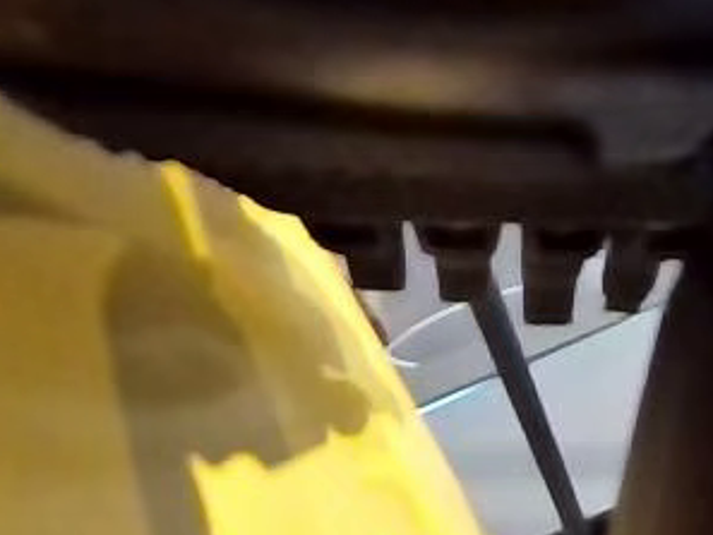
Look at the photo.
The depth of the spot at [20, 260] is 3.1 in.
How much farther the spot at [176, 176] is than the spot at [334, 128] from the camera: 2.1 in.
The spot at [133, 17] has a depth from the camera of 2.1 in.
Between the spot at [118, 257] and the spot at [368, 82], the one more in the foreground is the spot at [368, 82].
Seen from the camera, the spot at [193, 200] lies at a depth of 4.2 in.
